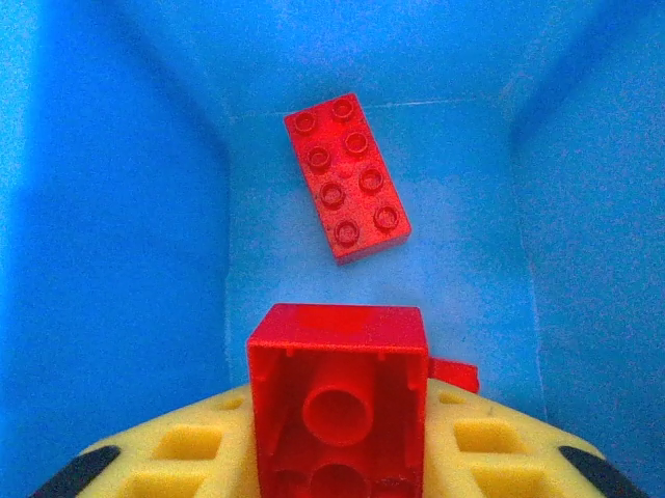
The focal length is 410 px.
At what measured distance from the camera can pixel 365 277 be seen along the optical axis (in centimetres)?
17.1

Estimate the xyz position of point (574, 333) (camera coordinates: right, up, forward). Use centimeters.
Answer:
(8.1, -2.8, 13.6)

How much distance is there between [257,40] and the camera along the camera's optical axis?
14.3 centimetres

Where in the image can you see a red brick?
(337, 395)

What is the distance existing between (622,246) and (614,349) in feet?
0.100

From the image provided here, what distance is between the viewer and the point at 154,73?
12.1cm

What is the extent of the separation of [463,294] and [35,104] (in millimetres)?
150

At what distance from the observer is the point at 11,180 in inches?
2.73

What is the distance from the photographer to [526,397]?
157 millimetres

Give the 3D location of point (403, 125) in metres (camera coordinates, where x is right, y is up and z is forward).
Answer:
(0.031, 0.056, 0.182)

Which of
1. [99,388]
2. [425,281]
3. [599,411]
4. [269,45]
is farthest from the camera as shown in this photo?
[425,281]

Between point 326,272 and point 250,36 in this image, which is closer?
point 250,36

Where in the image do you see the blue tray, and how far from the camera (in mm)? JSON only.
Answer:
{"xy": [104, 208], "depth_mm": 94}

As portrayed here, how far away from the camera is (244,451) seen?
6.5cm

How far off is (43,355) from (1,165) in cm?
3.4

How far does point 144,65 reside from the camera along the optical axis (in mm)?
116

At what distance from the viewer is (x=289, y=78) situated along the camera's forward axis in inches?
6.48

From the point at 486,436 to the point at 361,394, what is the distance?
2.4cm

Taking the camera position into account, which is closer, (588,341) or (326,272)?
(588,341)
